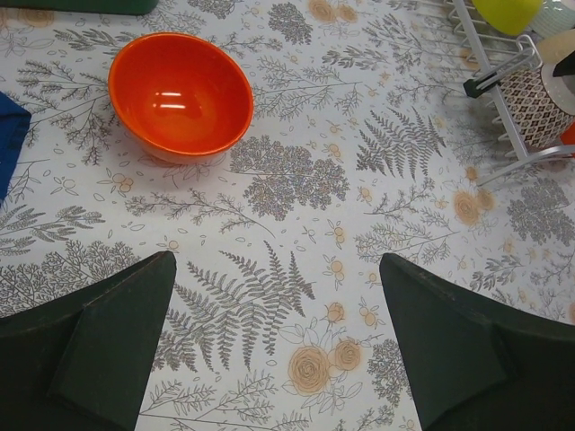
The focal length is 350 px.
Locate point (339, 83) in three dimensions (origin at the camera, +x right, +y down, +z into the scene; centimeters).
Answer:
(7.1, -16.3, 42.3)

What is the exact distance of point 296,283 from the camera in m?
0.326

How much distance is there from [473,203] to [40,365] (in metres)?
0.486

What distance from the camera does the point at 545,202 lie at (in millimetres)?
512

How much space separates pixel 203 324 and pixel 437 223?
11.53 inches

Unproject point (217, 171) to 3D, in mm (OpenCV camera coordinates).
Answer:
(-58, -45, 329)

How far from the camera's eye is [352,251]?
35.9 cm

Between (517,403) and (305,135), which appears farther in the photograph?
(305,135)

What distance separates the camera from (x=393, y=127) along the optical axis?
0.436m

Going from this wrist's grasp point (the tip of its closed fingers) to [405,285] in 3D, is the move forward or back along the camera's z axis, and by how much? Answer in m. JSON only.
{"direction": "back", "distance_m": 0.027}

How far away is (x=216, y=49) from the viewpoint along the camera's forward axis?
0.297 meters

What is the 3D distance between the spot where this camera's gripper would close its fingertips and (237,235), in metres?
0.173

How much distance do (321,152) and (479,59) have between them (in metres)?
0.252

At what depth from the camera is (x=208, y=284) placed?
0.971 feet

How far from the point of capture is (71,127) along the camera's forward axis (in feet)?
0.955

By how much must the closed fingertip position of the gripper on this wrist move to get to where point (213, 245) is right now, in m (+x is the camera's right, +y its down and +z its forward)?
(-0.057, 0.005, 0.158)

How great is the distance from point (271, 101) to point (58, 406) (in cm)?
34.6

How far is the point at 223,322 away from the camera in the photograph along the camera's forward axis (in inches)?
11.47

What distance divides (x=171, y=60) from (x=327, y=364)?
0.298 metres

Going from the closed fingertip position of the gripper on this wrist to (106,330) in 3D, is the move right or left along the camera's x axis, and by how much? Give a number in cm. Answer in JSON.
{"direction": "left", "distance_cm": 4.5}

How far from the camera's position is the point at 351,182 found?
385 millimetres

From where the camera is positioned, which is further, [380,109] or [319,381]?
[380,109]

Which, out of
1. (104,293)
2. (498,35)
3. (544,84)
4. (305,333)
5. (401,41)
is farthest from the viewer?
(498,35)

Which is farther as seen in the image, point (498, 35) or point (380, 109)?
point (498, 35)

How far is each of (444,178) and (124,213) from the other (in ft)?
1.222

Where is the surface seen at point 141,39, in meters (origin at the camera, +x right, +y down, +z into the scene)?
(-0.108, -0.139, 0.271)

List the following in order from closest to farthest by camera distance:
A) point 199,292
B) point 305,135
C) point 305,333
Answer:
point 199,292, point 305,333, point 305,135
